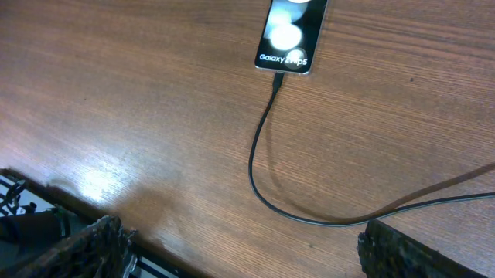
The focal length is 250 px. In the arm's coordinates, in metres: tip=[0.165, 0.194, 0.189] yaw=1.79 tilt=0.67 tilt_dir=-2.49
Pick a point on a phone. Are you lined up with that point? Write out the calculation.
Phone: at (296, 15)
Spot straight below the gripper: (301, 198)
Error right in the picture ~ 0.001 m
Error up in the picture ~ 0.221 m
Picture right, in the arm's axes = (cos(yaw), sin(yaw)) = (cos(1.79), sin(1.79)) = (-0.217, 0.976)
Picture up, in the arm's axes = (-sin(yaw), cos(yaw)) = (-0.976, -0.217)
Move = error right * picture right + error up * picture up = 0.001 * (-0.217, 0.976) + 0.221 * (-0.976, -0.217) = (-0.216, -0.047) m
Target = tip + move = (0.165, 0.194) + (-0.216, -0.047) = (-0.051, 0.147) m
Distance to move = sqrt((-0.216)**2 + (-0.047)**2) = 0.221 m
Lined up (within 0.02 m)? 0.221 >= 0.02, so no
